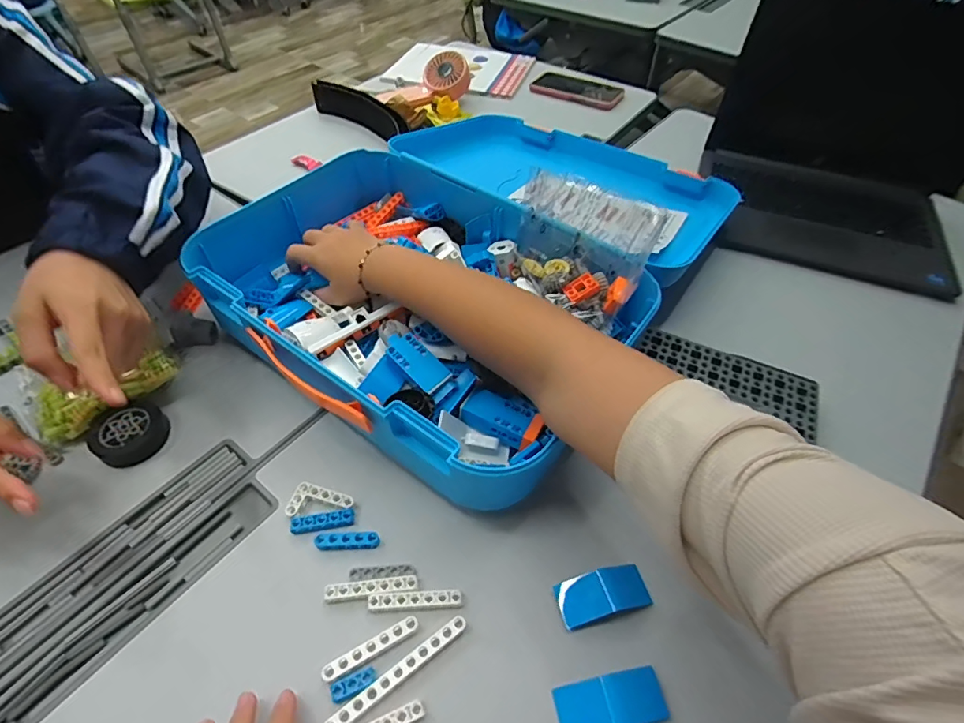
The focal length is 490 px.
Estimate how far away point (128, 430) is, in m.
0.439
